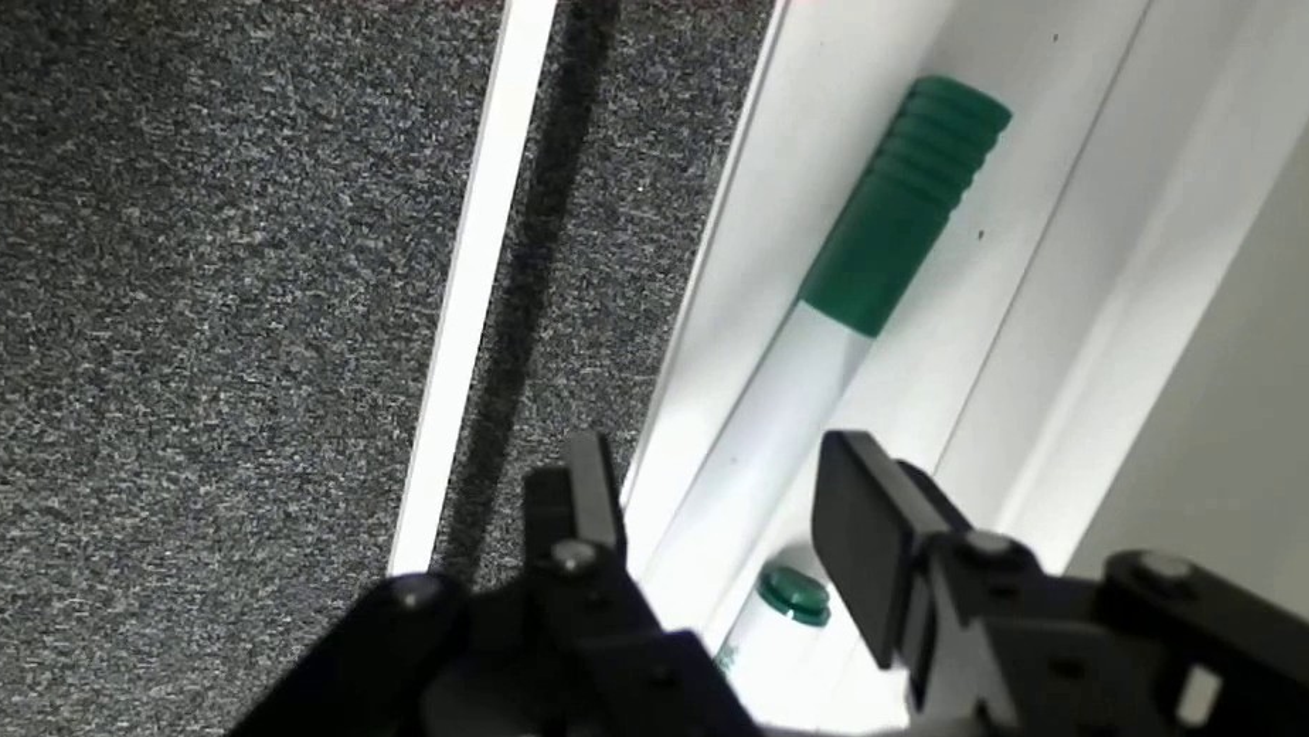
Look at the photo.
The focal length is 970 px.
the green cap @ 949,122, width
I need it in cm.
Around 1.7 centimeters across.
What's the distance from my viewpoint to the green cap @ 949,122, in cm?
It's 16.8 centimeters away.
